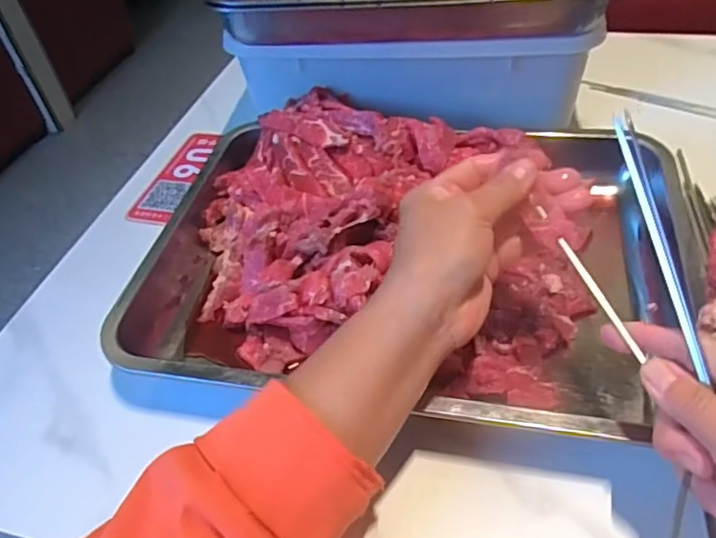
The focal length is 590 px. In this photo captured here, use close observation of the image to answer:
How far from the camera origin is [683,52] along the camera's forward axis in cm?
68.6

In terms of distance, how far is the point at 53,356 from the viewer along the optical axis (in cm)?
45.5

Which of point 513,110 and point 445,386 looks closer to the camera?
point 445,386

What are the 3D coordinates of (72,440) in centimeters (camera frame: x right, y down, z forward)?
(-19.6, 11.8, 40.3)

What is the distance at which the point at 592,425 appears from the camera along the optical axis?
0.321 metres

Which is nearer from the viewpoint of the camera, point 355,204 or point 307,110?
point 355,204

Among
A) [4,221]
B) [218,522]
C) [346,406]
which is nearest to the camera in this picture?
[218,522]

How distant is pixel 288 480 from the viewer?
0.274 metres

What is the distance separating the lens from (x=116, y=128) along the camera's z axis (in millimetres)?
2063

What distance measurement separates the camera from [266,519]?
0.270m

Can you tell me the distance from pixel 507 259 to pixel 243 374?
17.7cm

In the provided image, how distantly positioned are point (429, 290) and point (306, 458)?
101 mm

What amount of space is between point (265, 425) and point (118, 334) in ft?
0.548

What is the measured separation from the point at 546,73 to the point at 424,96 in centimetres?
10.8

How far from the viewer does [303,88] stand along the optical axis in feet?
1.816

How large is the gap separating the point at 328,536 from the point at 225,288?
0.749ft

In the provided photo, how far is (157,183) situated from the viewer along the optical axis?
0.586 metres

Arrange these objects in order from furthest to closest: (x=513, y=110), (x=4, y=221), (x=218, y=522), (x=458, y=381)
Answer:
(x=4, y=221)
(x=513, y=110)
(x=458, y=381)
(x=218, y=522)

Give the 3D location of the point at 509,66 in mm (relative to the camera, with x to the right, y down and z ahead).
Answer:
(129, -172, 502)

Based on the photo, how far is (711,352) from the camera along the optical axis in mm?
277

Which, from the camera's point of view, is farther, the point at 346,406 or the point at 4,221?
the point at 4,221

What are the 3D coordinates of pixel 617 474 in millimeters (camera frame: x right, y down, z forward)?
(150, 119, 343)

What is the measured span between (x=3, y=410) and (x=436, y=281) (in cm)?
33.0
